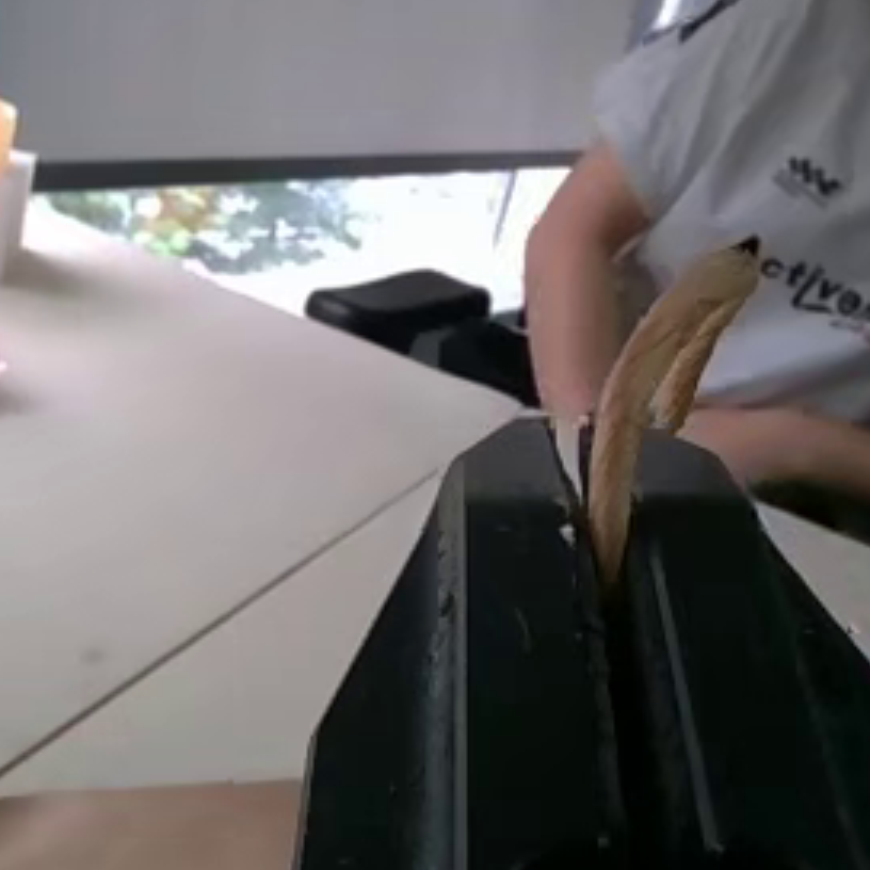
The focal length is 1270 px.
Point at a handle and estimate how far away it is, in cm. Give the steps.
Position in the image: (657, 359)
Endpoints: (589, 527), (720, 250)
Size in pixels = sqrt((720 - 589)**2 + (527 - 250)**2) = 306 px
Physical size ~ 2.0 cm
Depth = focal length * physical size / size in pixels = 1270 * 2.0 / 306 = 8.3 cm
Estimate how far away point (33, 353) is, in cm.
62.9
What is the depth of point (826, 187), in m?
0.888
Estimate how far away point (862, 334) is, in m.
0.891
